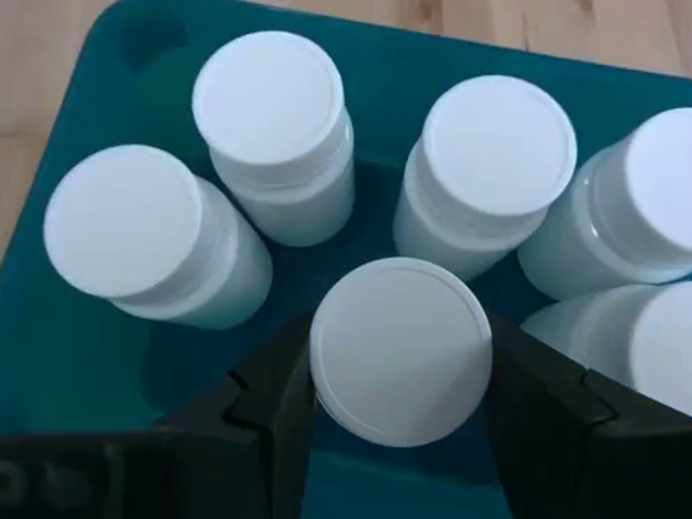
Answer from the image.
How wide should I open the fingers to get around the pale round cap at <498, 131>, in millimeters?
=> 35
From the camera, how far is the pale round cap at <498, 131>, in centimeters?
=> 10.8
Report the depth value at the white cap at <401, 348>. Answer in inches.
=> 3.5
